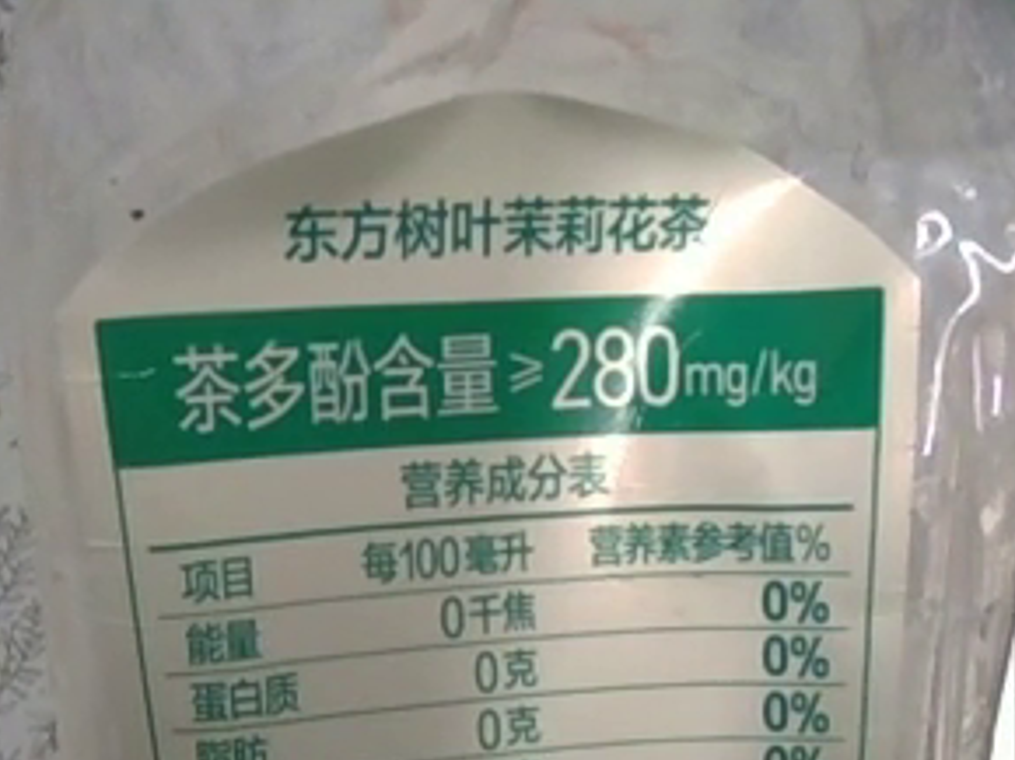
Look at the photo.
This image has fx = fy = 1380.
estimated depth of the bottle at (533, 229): 6.7 cm.
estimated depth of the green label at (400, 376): 6.8 cm.
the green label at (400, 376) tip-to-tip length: 4.0 cm.
